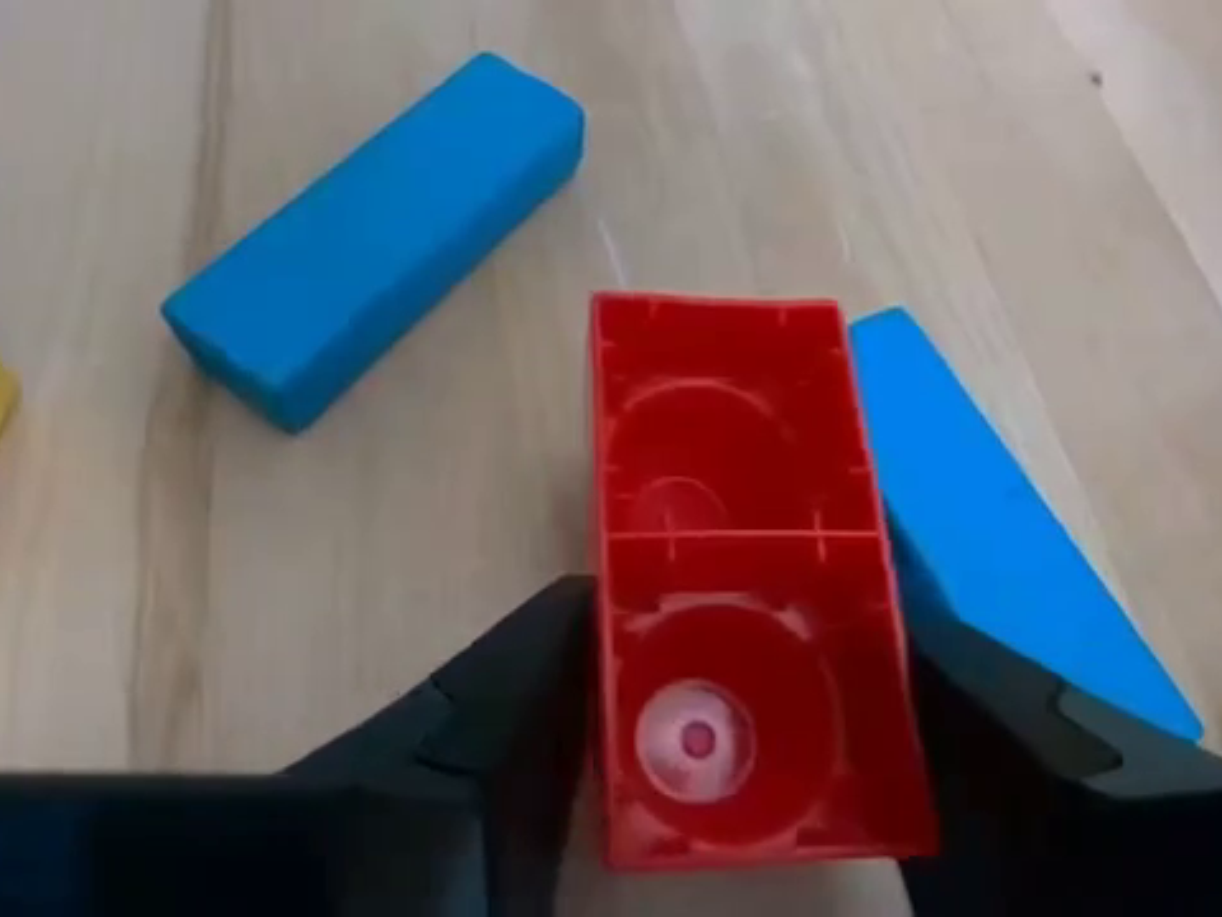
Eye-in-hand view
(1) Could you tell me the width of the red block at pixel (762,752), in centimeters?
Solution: 3.1 cm
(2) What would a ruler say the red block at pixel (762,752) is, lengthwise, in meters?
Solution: 0.062 m
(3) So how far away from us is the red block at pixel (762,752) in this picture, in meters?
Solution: 0.089 m
